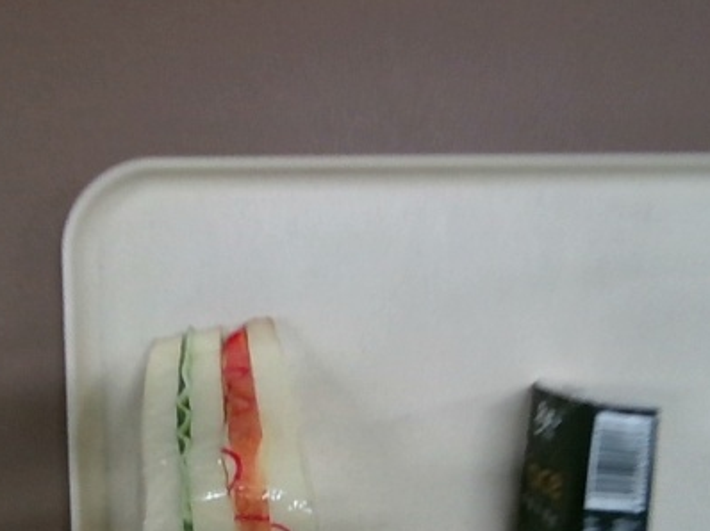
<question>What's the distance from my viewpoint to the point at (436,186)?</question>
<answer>11.0 inches</answer>
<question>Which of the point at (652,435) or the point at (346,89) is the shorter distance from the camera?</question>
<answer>The point at (652,435)</answer>
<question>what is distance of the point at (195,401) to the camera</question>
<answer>9.4 inches</answer>
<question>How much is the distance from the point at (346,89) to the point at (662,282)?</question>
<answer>6.0 inches</answer>
